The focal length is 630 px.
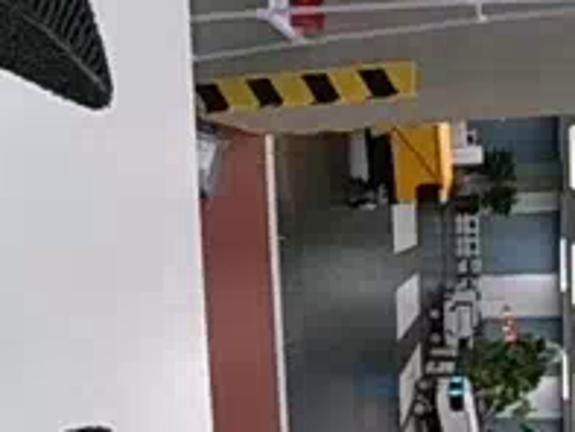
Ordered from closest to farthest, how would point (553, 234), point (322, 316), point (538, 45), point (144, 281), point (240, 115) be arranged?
point (144, 281) → point (538, 45) → point (240, 115) → point (322, 316) → point (553, 234)

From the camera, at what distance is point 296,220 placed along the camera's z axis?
3.57 metres

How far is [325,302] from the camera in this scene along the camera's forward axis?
159.21 inches

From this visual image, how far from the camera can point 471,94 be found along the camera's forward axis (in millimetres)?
2126

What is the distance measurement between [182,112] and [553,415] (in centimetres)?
1005.8

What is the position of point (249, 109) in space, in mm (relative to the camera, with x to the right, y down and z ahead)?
(-121, -357, 2208)

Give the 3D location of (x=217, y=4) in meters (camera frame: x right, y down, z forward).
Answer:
(-0.218, -0.683, 2.149)

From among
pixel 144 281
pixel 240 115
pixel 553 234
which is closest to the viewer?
pixel 144 281

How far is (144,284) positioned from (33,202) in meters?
0.11

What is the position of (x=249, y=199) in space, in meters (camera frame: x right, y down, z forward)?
(-0.162, -0.067, 2.916)

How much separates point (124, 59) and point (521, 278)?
32.694ft

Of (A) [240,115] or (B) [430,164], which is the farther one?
(B) [430,164]

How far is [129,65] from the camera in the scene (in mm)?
411

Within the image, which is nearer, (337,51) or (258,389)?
(337,51)

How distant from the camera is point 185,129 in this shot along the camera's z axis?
47.3 cm

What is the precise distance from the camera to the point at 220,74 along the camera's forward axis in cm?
214.8

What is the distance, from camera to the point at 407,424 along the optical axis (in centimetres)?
687.8

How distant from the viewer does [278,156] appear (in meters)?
3.32

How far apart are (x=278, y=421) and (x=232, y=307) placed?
82.2cm

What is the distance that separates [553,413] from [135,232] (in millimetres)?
10062

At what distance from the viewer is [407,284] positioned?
24.136 ft

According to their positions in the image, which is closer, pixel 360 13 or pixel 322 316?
pixel 360 13

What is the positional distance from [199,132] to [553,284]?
8648 mm
